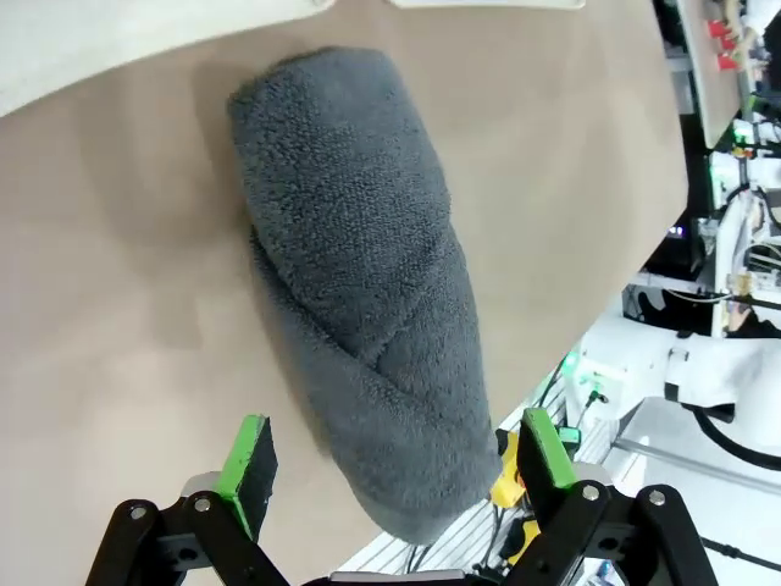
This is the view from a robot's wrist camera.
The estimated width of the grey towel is 7.6 centimetres.
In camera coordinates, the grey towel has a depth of 15.3 centimetres.
